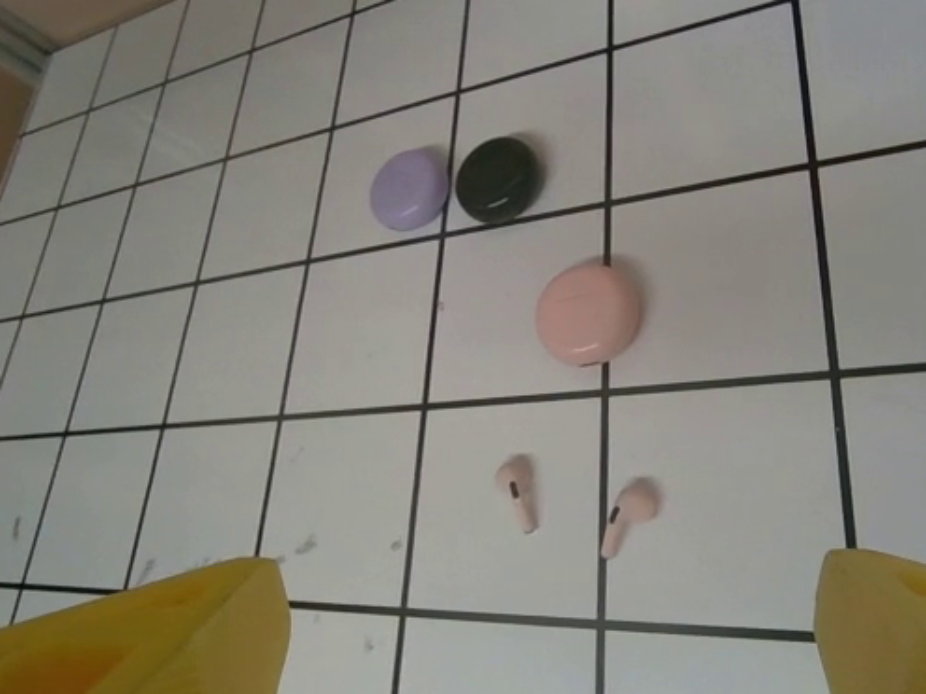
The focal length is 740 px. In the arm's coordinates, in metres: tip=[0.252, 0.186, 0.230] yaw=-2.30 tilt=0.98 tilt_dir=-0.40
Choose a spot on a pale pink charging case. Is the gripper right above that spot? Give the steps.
Pale pink charging case: at (590, 308)
Going straight down, the gripper lands at: (810, 641)
Offset right in the picture: about -0.070 m
Offset up in the picture: about 0.141 m
Picture right, in the arm's axes = (cos(yaw), sin(yaw)) = (cos(-2.30), sin(-2.30)) = (-0.666, -0.746)
Picture up, in the arm's axes = (-sin(yaw), cos(yaw)) = (0.746, -0.666)
Move = offset right * picture right + offset up * picture up = -0.070 * (-0.666, -0.746) + 0.141 * (0.746, -0.666) = (0.152, -0.042) m
Target = tip + move = (0.252, 0.186) + (0.152, -0.042) = (0.404, 0.144) m
Distance to move = sqrt(0.152^2 + (-0.042)^2) = 0.158 m
Lined up (within 0.02 m)? 0.158 >= 0.02, so no
